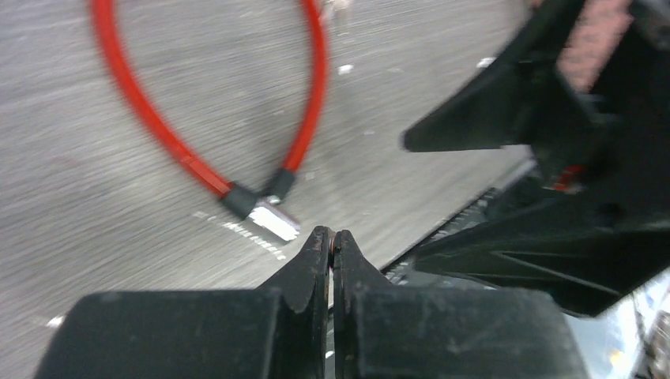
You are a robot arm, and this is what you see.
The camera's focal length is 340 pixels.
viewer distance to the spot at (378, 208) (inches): 13.2
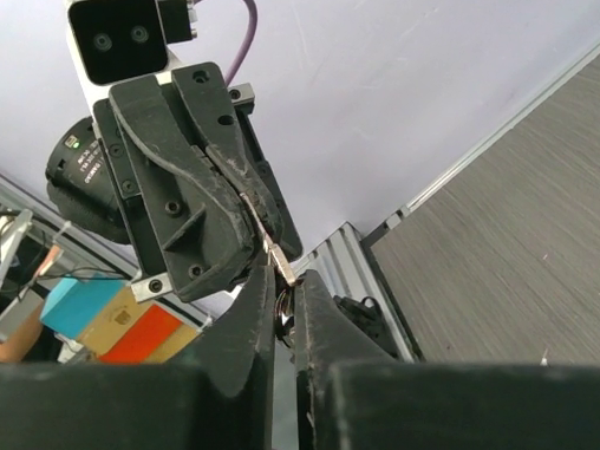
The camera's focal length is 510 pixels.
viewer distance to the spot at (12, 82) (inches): 25.8
